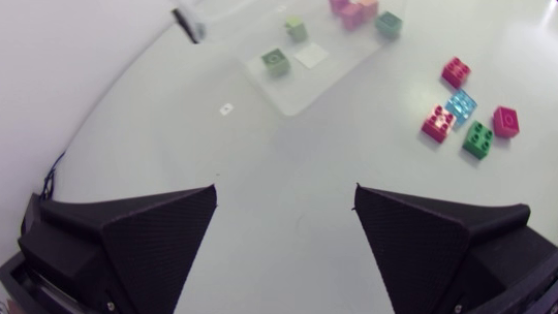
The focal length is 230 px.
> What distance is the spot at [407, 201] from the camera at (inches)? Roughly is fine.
Roughly 3 inches from the viewpoint.
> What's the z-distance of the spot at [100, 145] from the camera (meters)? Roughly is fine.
About 0.42 meters.
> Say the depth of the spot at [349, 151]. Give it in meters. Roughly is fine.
Depth: 0.26 meters.
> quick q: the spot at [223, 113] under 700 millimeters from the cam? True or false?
True.
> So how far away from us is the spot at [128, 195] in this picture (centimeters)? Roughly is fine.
Around 34 centimeters.
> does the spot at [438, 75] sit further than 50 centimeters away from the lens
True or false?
False.
